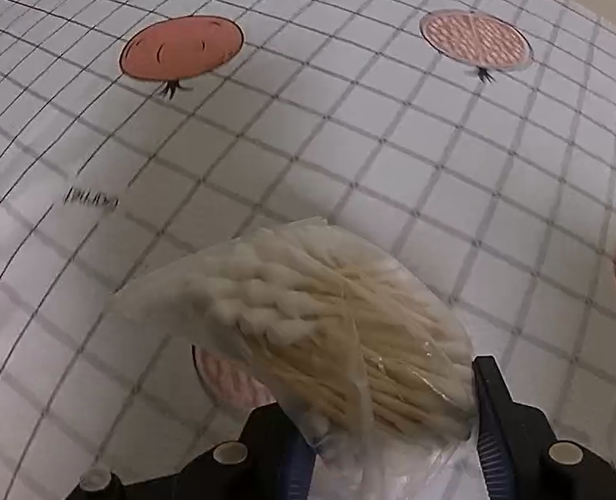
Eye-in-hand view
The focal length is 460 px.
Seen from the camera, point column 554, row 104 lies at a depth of 22.6 cm.
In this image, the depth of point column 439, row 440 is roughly 9.9 cm.
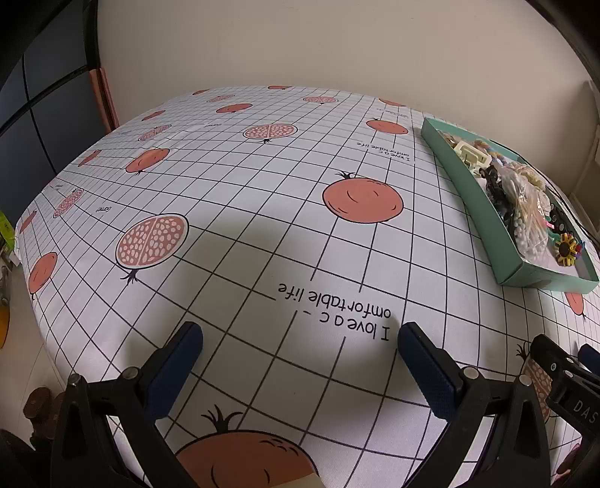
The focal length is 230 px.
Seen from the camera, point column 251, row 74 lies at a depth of 52.4 cm.
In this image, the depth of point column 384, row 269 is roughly 14.0 cm.
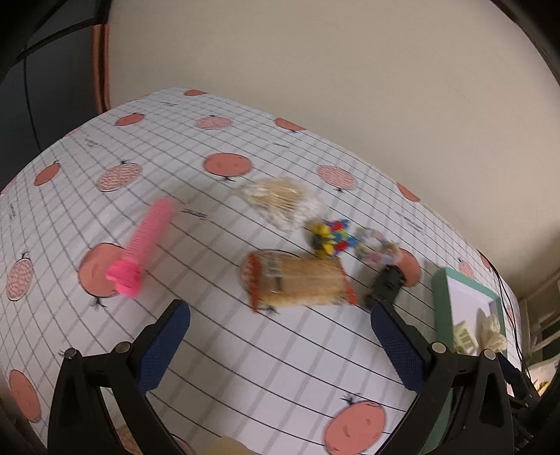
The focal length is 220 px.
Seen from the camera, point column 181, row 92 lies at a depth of 45.0 cm.
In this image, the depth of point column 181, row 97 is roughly 42.6 cm.
